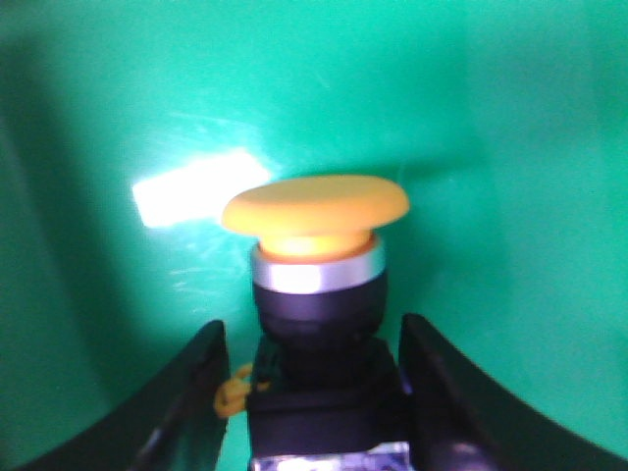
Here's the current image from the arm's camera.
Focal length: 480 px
1. What's the depth to the surface at (x=587, y=144)? In cm, please.
13.9 centimetres
2. What is the distance between the camera and the surface at (x=600, y=305)? In cm, please.
14.5 centimetres
3. How far is the surface at (x=213, y=186) from me, looking through this camera? In cm, please.
13.7 centimetres
4. Estimate the distance from the camera to the surface at (x=567, y=372). In cm, please.
14.8 centimetres
5. How far does the camera sit from the surface at (x=568, y=201)? In cm, please.
14.1 centimetres
